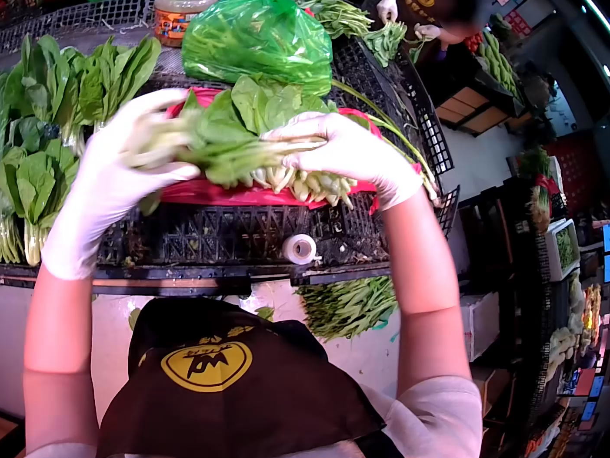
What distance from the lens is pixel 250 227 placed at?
0.537 m

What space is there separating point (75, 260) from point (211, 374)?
0.159 m

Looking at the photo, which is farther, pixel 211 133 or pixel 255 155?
pixel 211 133

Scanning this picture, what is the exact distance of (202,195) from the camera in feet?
1.496

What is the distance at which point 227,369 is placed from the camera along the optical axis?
0.215 meters

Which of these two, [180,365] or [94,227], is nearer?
[94,227]

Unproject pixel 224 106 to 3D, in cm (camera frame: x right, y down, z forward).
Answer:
(-16.6, -26.7, 51.7)

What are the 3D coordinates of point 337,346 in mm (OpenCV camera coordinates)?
(205, 663, 1428)

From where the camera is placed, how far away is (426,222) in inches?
10.58

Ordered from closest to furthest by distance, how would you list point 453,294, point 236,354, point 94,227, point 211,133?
point 94,227, point 236,354, point 453,294, point 211,133

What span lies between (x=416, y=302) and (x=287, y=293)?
110.8 cm

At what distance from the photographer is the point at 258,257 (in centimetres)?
57.0

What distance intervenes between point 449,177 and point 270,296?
70.56 inches

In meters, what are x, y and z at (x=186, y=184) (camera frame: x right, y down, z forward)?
(-0.210, -0.080, 0.441)

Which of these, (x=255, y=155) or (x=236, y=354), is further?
(x=255, y=155)

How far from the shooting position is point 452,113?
2180 millimetres

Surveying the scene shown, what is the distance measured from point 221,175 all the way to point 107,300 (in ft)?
3.632

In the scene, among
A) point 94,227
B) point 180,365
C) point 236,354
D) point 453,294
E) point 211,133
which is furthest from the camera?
point 211,133

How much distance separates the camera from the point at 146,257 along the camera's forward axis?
46.4 cm

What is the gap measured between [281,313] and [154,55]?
4.089 ft

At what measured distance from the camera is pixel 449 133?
7.914ft

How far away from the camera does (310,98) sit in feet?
1.851

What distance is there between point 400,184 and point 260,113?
0.354m
